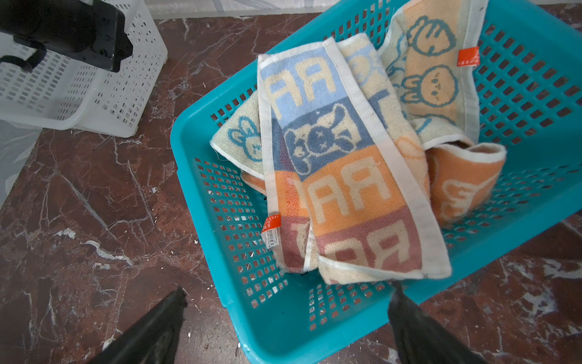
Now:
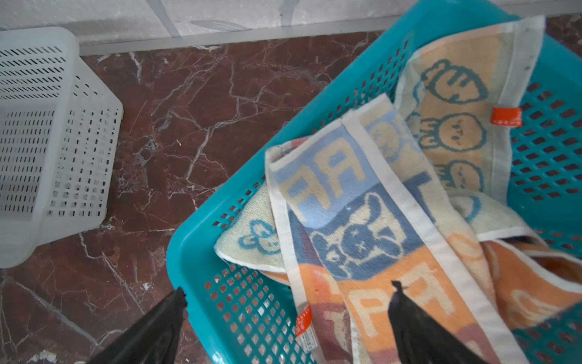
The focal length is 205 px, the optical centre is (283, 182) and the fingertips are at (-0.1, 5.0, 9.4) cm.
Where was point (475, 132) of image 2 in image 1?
[449, 83]
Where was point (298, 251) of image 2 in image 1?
[274, 153]
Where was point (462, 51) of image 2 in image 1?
[436, 4]
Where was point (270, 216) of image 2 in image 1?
[257, 118]
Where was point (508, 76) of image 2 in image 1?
[469, 20]
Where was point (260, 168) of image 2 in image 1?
[254, 73]
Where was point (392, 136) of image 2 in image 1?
[365, 66]
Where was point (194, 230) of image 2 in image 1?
[196, 113]
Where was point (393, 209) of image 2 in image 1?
[354, 116]
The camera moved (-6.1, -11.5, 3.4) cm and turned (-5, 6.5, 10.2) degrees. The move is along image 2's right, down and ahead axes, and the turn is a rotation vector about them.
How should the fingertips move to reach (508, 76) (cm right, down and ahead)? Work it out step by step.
Same point in image 1: (469, 20)
Lens distortion: small
With the camera's turn undone = (469, 20) rotated by (5, -6.5, -10.2) degrees = (411, -24)
Parallax in y = -24 - 76 = -100 px
Pixels from centre = -24 - 182 = -206 px
Depth = (focal length * move down - pixels from centre * move ahead) / parallax = (205 * (-11.5) - (-206) * 3.4) / (-100) = (-2357.5 - (-700.4)) / (-100) = -1657.1 / (-100) = 16.6 cm
Right of the camera ≈ 18.2 cm
Down from the camera ≈ -8.1 cm
From the fingertips = (right, down, depth) - fingertips = (18.2, -8.1, 16.6) - (-0.1, 5.0, 9.4) = (18.3, -13.1, 7.2) cm
Would the fingertips close on that exact spot? no
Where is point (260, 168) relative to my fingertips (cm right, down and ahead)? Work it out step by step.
Same point in image 1: (254, 73)
Lens distortion: small, but non-square pixels can throw off triangulation
Depth by eye ≈ 18.6 cm
Right of the camera = (x - centre x) * depth / focal length = (260 - 283) * 18.6 / 205 = -2.1 cm
Down from the camera = (y - centre y) * depth / focal length = (168 - 182) * 18.6 / 205 = -1.3 cm
From the fingertips = (right, down, depth) - fingertips = (-2.1, -1.3, 18.6) - (-0.1, 5.0, 9.4) = (-2.0, -6.3, 9.2) cm
Would the fingertips close on that exact spot? no
